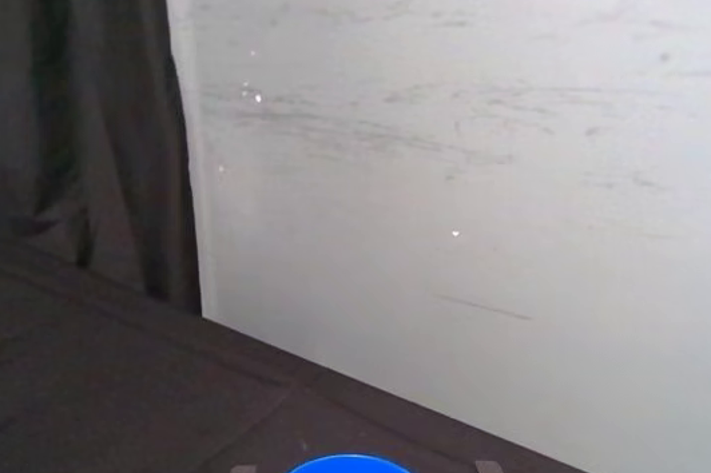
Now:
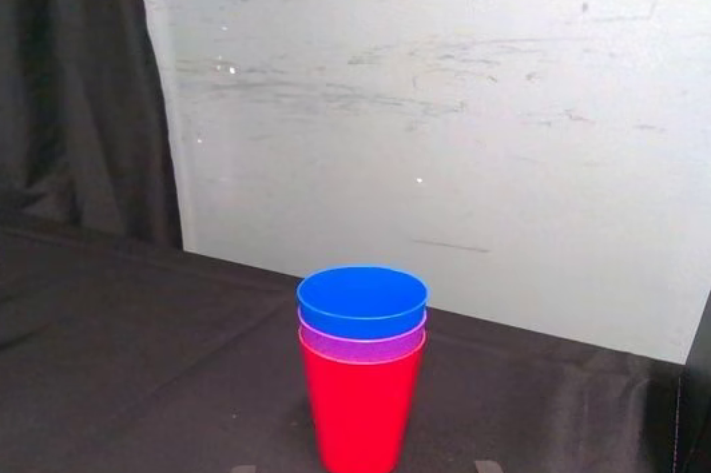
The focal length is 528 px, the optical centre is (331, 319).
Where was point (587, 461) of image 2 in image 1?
out of view
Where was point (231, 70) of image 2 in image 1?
[257, 97]
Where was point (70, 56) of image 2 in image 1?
[87, 77]
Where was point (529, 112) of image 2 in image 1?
[588, 172]
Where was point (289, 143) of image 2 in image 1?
[315, 180]
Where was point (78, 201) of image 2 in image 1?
[90, 228]
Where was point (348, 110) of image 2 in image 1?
[381, 151]
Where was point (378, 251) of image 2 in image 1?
[406, 305]
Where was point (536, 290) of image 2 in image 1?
[581, 367]
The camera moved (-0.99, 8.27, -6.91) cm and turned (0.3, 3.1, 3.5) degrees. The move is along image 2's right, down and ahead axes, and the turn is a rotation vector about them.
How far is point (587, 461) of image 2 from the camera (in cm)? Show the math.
Match in image 1: out of view, so can't triangulate
Depth ≈ 29.8 cm
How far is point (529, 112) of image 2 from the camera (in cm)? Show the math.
Match in image 1: (588, 172)
Lens distortion: small
Without the rotation = (588, 172) rotated by (-0.3, -3.1, -3.5) degrees = (544, 164)
Shift in y = 164 − 112 = 52 px
Pixels from centre = 164 − 319 = -155 px
Depth = (focal length × move down − pixels from centre × move ahead) / shift = (528 × 8.27 − (-155) × (-6.91)) / 52 = (4366.56 − 1071.05) / 52 = 3295.51 / 52 = 63.4 cm
